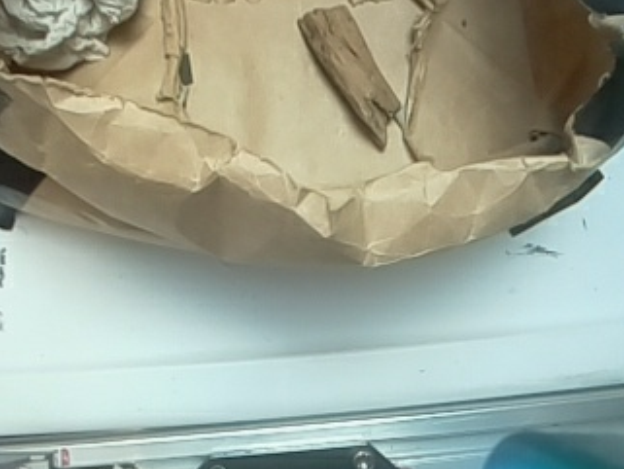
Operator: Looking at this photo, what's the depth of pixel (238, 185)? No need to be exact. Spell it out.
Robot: Eighteen centimetres.
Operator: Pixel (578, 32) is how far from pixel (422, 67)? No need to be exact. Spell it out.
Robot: Seven centimetres.
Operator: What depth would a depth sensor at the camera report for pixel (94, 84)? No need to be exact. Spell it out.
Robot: Twenty-eight centimetres.
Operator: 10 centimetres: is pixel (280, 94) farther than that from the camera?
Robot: Yep.
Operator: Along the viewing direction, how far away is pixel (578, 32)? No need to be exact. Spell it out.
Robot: Twenty-nine centimetres.
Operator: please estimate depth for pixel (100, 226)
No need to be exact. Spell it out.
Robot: Twenty-six centimetres.
